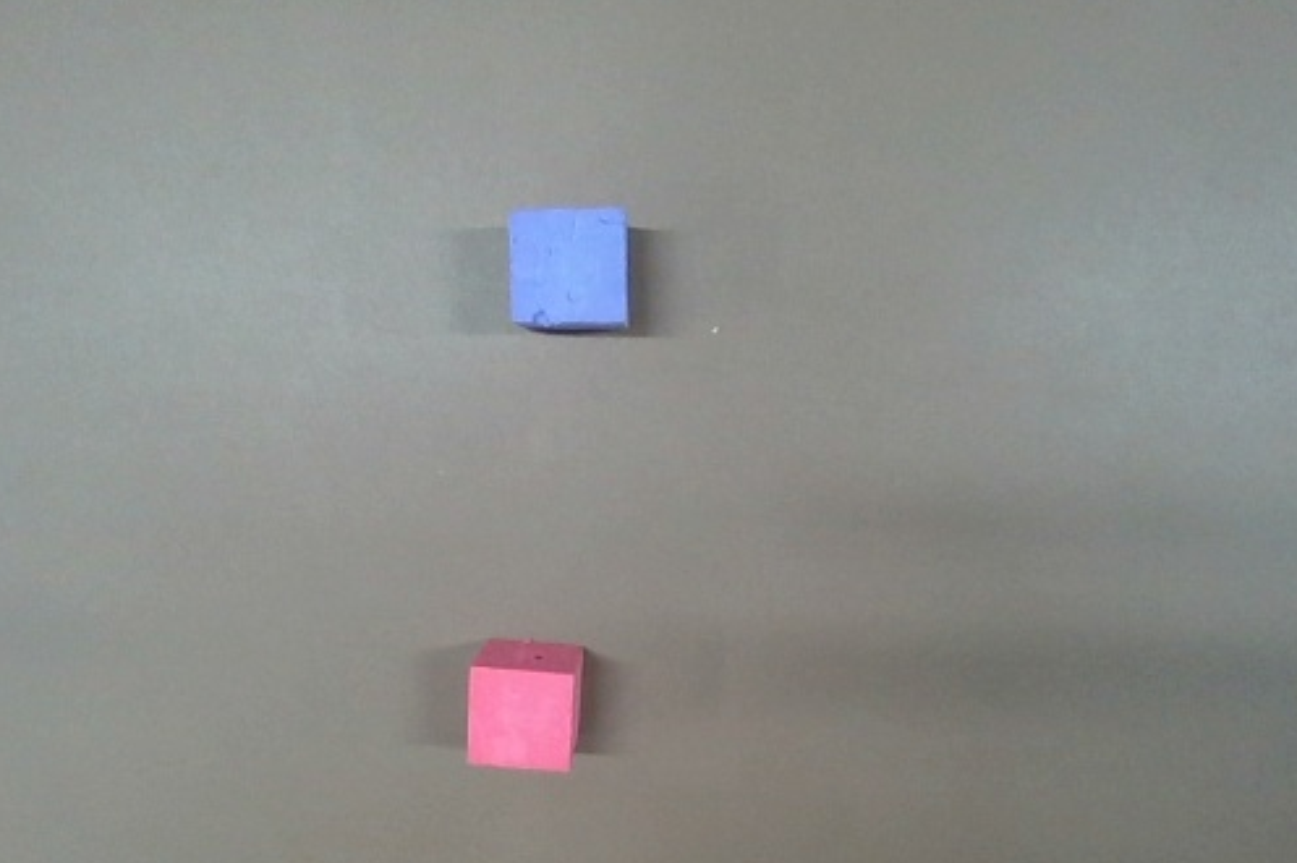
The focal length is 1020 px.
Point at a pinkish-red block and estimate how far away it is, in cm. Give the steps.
Pixel: (526, 681)
Opposite edges: (519, 766), (528, 641)
Size in the image = √((528 - 519)² + (766 - 641)²) = 125 px
True size ≈ 7.5 cm
Distance from the camera = focal length × true size / size in the image = 1020 × 7.5 / 125 = 61.2 cm
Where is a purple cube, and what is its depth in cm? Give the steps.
Pixel: (568, 249)
Opposite edges: (567, 211), (570, 331)
Size in the image = √((570 - 567)² + (331 - 211)²) = 120 px
True size ≈ 6.2 cm
Distance from the camera = focal length × true size / size in the image = 1020 × 6.2 / 120 = 52.7 cm
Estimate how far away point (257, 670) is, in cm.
63.6
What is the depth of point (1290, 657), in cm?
61.1
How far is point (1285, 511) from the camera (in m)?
0.596
